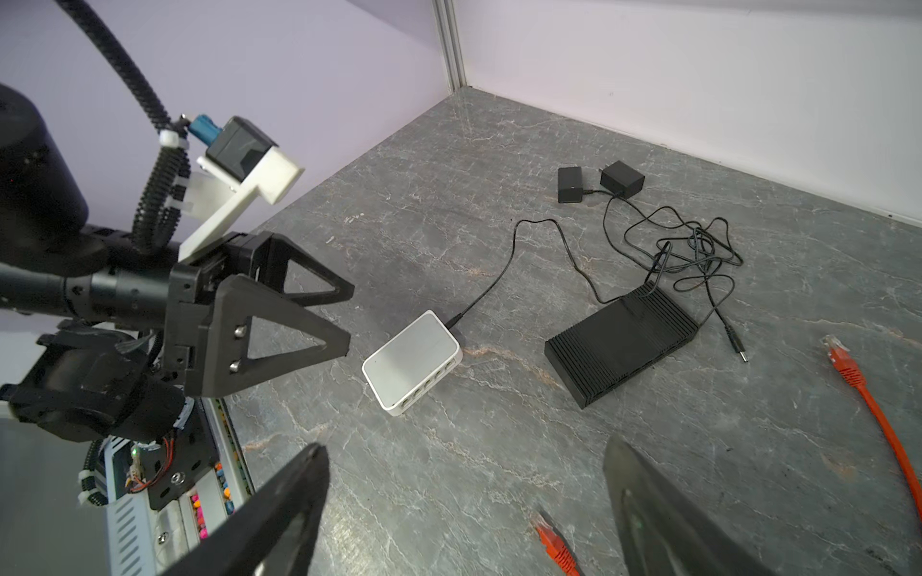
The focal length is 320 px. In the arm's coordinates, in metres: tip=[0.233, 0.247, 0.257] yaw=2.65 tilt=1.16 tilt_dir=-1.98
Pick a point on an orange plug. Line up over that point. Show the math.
Orange plug: pixel (552, 541)
Where the gripper would land: (519, 523)
Offset right in the picture ≈ 0.026 m
Offset up in the picture ≈ -0.012 m
Picture right, in the arm's axes = (cos(yaw), sin(yaw)) = (cos(2.65), sin(2.65)) = (-0.882, 0.472)
Picture up, in the arm's axes = (-sin(yaw), cos(yaw)) = (-0.472, -0.882)
Move = offset right × picture right + offset up × picture up = 0.026 × (-0.882, 0.472) + (-0.012) × (-0.472, -0.882) = (-0.017, 0.023) m
Goal = tip + move = (0.233, 0.247) + (-0.017, 0.023) = (0.216, 0.270) m
Length of the move = √((-0.017)² + 0.023²) = 0.029 m
Already lined up (within 0.02 m)? 0.029 ≥ 0.02, so no
